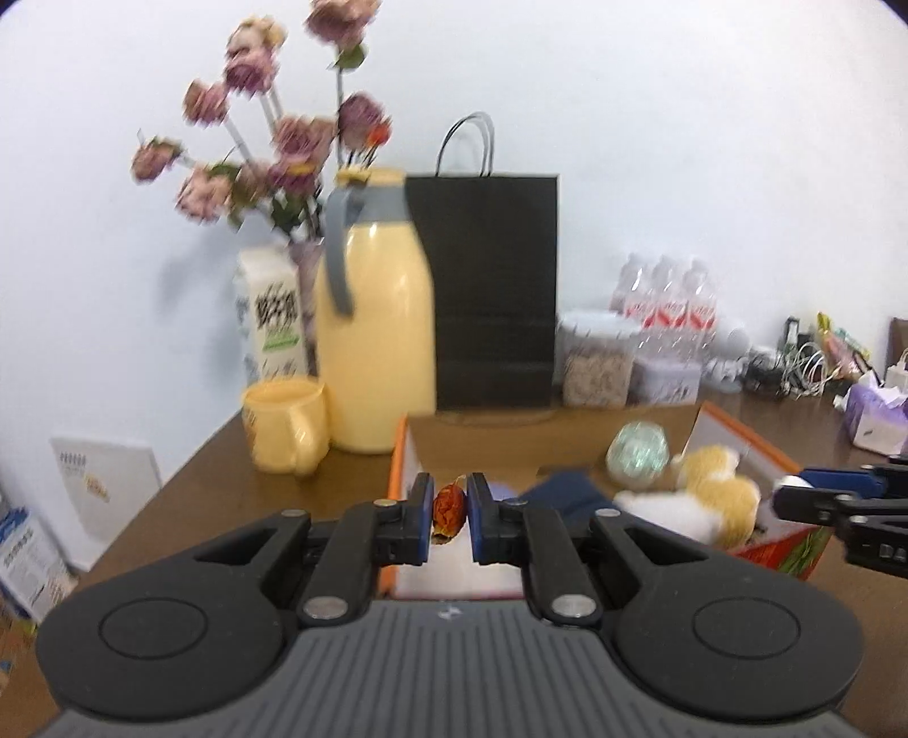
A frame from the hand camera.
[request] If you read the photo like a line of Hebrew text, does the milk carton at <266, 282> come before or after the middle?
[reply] After.
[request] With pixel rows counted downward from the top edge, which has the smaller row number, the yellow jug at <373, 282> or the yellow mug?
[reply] The yellow jug.
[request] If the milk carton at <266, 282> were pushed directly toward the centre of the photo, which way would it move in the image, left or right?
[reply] Right.
